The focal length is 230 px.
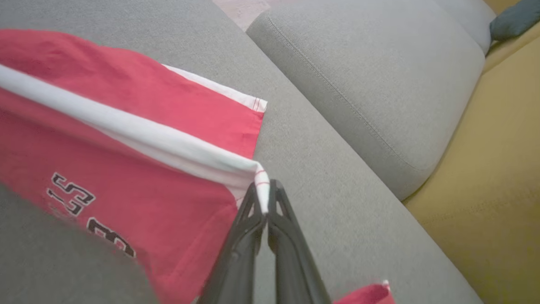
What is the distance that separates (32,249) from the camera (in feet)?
0.56

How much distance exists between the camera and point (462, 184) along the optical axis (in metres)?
0.43

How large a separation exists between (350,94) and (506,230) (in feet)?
1.18

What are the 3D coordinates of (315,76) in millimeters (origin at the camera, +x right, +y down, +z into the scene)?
(101, -166, 519)

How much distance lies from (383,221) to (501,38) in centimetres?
159.7

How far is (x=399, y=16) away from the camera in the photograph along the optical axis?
2.575ft

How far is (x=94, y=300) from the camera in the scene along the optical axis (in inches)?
6.54

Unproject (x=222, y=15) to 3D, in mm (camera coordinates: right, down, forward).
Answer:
(-91, -258, 444)

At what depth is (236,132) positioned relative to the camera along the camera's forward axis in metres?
0.28

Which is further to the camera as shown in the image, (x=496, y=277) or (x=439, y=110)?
(x=439, y=110)

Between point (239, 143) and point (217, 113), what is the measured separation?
0.159 ft

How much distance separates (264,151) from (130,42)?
0.23 m

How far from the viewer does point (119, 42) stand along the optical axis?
11.69 inches

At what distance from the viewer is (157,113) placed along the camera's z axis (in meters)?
0.24

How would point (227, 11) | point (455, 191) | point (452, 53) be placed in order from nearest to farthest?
point (455, 191), point (452, 53), point (227, 11)

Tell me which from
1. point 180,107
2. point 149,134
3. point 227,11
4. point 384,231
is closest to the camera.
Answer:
point 149,134

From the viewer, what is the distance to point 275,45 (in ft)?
1.78

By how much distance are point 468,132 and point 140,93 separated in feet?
2.46

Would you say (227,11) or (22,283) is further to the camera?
(227,11)

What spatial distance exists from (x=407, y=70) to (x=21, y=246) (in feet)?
2.51

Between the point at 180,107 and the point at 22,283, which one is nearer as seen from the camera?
the point at 22,283

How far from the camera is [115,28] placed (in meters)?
0.31

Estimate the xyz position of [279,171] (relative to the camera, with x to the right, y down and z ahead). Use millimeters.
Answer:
(12, 25, 281)
